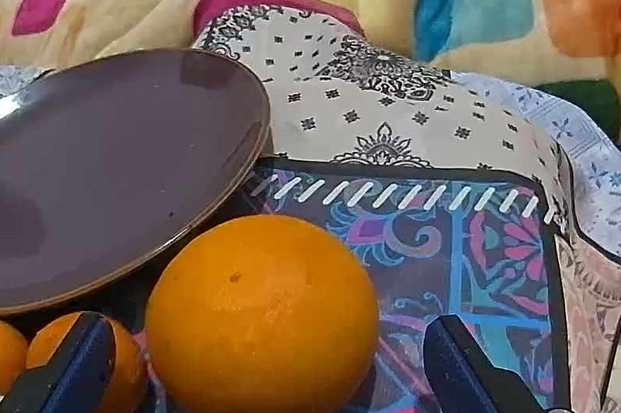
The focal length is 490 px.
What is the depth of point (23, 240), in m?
0.195
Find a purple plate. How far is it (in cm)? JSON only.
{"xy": [82, 174], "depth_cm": 22.3}
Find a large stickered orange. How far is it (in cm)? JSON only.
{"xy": [261, 319], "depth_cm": 10.6}
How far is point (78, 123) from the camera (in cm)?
25.7
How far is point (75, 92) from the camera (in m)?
0.277
